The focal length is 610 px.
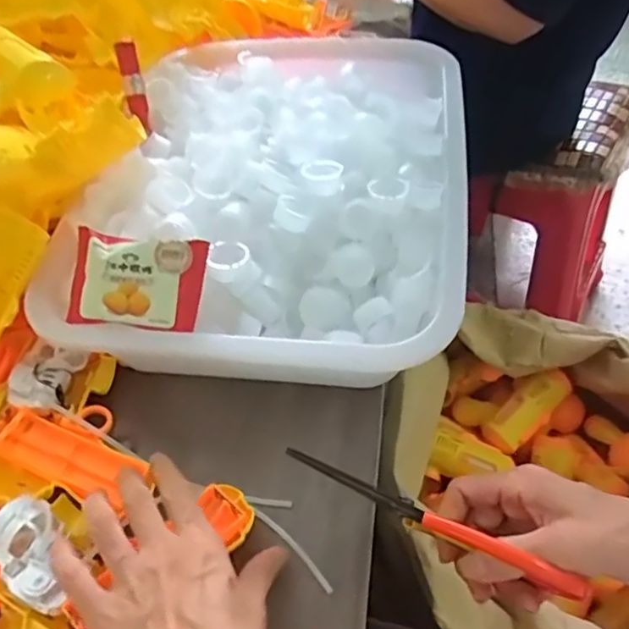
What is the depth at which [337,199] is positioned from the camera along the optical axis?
0.45 metres

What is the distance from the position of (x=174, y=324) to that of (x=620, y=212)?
1.46 metres

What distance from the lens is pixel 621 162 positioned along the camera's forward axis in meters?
0.95

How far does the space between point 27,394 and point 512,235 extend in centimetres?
135.7

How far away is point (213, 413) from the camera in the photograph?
450 mm

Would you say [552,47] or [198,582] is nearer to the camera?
[198,582]

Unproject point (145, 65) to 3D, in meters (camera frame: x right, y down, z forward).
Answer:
(-0.165, -0.243, 0.600)

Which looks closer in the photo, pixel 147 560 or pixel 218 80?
pixel 147 560

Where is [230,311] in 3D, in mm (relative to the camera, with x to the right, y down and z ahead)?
(-58, -2, 419)

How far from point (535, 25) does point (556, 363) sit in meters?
0.41

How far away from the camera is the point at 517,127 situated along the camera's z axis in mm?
933

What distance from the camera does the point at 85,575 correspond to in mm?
303

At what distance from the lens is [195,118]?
1.694ft

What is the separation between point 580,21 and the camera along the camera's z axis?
2.532ft

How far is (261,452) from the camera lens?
44.3 cm

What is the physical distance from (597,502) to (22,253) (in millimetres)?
408

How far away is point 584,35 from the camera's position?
31.34 inches

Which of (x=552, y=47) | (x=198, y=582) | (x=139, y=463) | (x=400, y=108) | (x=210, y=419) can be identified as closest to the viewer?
(x=198, y=582)

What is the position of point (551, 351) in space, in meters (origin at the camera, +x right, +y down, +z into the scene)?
(0.313, 0.049, 0.805)

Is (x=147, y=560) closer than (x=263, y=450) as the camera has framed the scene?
Yes

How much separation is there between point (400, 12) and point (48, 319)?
626 mm

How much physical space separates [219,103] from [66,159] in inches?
6.09

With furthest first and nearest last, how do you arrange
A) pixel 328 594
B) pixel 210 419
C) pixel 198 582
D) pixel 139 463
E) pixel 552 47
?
pixel 552 47 > pixel 210 419 > pixel 139 463 > pixel 328 594 > pixel 198 582
